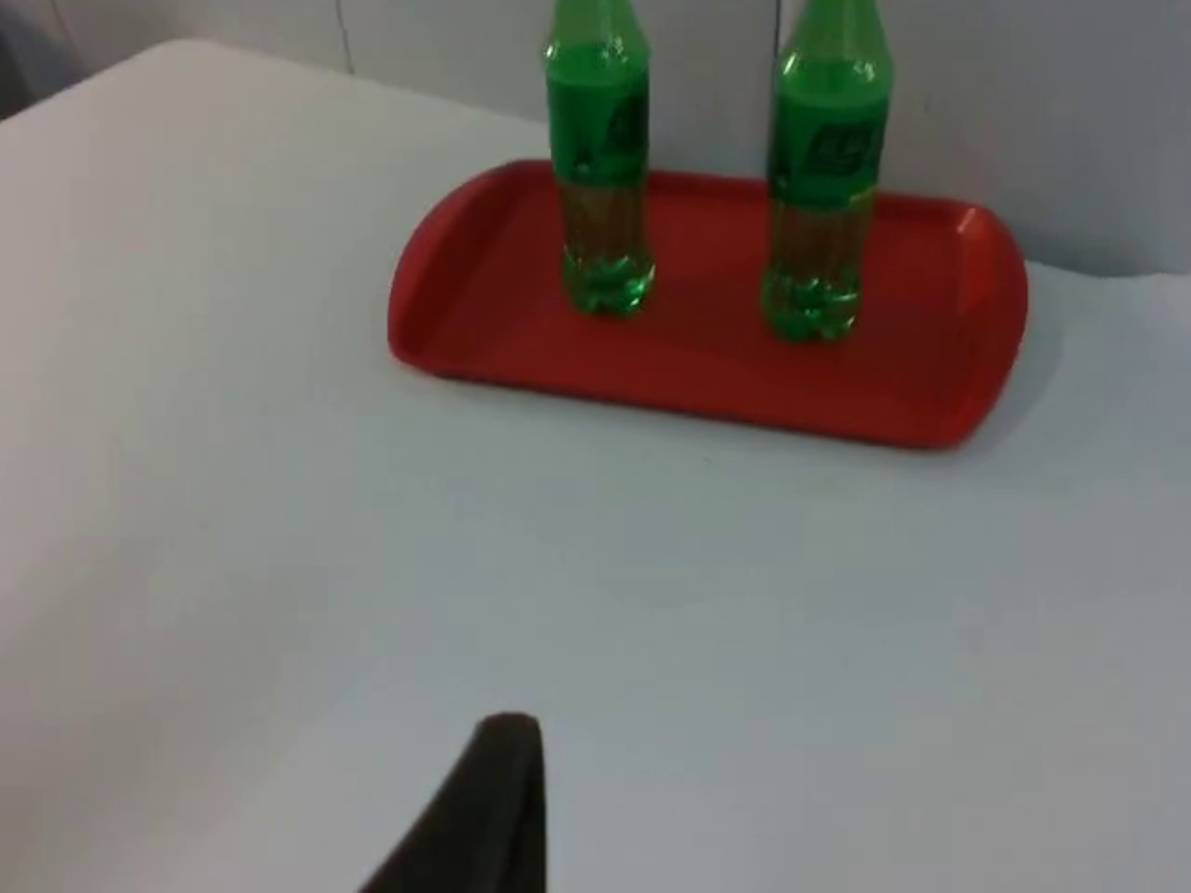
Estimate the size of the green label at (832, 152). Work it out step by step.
Actual span ≈ 5.7 cm
Edges: (773, 145), (880, 158)
Apparent span = √((880 - 773)² + (158 - 145)²) = 108 px
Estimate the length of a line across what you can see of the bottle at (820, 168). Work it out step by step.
Actual span ≈ 5.8 cm
Edges: (768, 165), (876, 173)
Apparent span = √((876 - 768)² + (173 - 165)²) = 108 px
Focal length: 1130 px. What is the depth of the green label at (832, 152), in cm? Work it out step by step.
Depth = focal length · actual span / apparent span = 1130 · 5.7 / 108 = 59.6 cm
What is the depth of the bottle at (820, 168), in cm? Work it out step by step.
Depth = focal length · actual span / apparent span = 1130 · 5.8 / 108 = 60.7 cm
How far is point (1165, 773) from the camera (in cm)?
47.1
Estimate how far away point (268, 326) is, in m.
0.736
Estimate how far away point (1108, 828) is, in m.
0.454
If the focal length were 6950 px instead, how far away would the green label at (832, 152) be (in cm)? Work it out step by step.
Depth = focal length · actual span / apparent span = 6950 · 5.7 / 108 = 366.8 cm
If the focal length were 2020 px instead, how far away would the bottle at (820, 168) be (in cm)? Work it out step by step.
Depth = focal length · actual span / apparent span = 2020 · 5.8 / 108 = 108.5 cm
